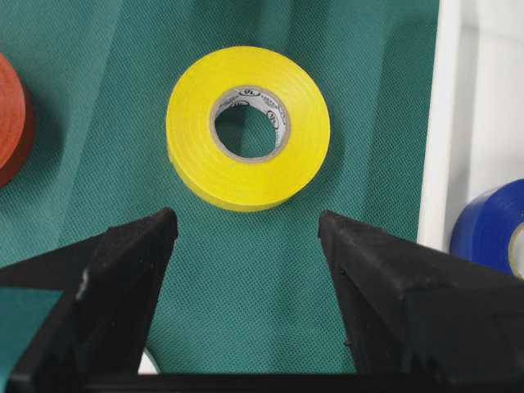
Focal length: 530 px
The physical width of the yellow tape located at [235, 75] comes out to 0.07 m.
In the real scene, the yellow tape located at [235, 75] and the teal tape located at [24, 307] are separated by 0.17 m, point to point.
